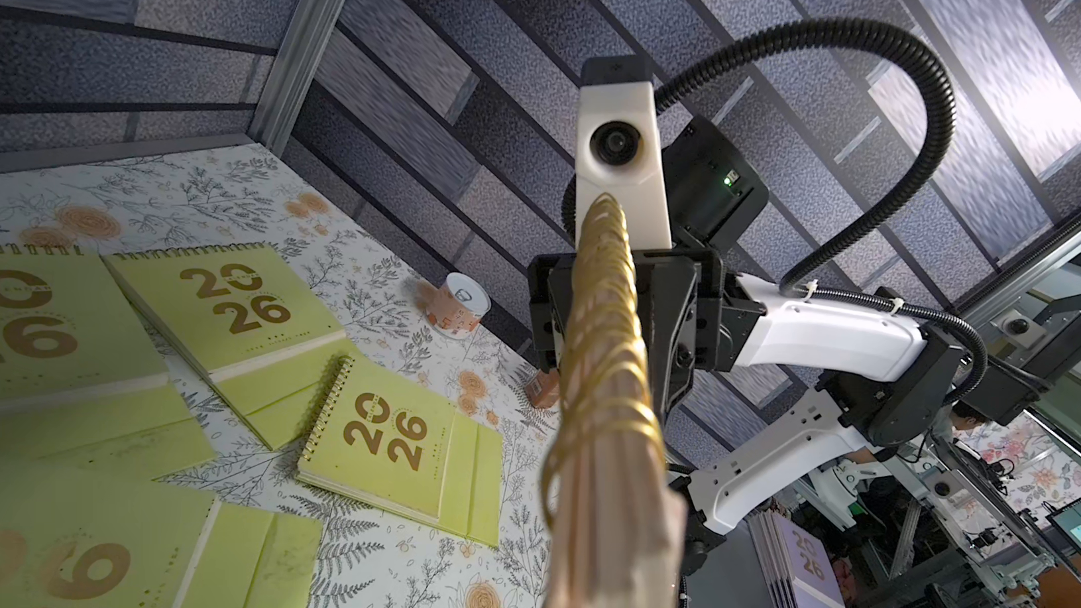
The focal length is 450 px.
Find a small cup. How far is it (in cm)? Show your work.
Location: (459, 305)
Edge pixels: (441, 332), (475, 281)
Apparent size = sqrt((475 - 441)^2 + (332 - 281)^2) = 61 px
True size: about 9.0 cm
Distance from the camera = focal length * true size / apparent size = 450 * 9.0 / 61 = 66.4 cm
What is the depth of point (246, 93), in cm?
63.9
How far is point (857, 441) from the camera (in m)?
0.465
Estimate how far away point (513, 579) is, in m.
0.479
